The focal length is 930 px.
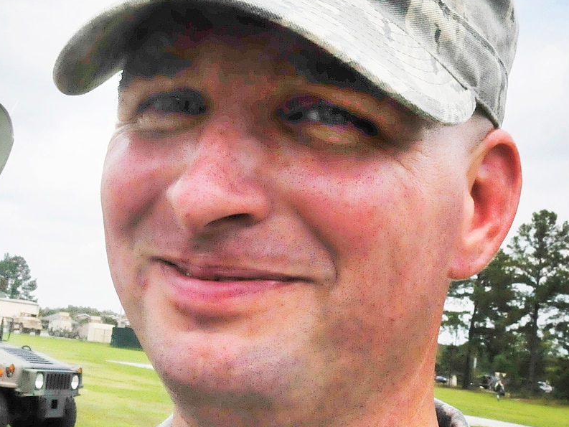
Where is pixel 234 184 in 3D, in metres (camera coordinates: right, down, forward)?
(-0.06, -0.03, 1.04)

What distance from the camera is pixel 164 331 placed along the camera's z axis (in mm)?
1065

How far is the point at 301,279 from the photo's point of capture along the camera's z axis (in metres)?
1.04

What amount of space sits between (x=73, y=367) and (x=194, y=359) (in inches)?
353

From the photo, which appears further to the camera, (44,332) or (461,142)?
(44,332)

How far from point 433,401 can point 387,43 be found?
50 cm

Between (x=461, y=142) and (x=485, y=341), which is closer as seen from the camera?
(x=461, y=142)

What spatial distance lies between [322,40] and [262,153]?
0.50ft

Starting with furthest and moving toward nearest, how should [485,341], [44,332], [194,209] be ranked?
1. [485,341]
2. [44,332]
3. [194,209]

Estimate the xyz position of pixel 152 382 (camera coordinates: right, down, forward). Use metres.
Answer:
(-2.36, 3.03, 16.39)

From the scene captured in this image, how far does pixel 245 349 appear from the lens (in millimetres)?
1013

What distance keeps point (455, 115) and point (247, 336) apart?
1.10ft

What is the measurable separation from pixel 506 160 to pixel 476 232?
0.11m

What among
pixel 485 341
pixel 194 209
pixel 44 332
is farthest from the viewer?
pixel 485 341

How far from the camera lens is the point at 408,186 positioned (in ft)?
3.57

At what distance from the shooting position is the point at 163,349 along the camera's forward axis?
3.47 ft

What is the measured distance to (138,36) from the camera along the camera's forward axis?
1196 millimetres

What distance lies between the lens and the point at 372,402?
112cm

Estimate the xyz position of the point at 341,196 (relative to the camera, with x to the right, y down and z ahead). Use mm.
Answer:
(61, -18, 1039)

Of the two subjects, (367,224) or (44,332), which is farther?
(44,332)

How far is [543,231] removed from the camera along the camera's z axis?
3989 cm

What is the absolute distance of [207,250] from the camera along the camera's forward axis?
1043mm

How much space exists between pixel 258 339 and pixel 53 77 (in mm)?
481
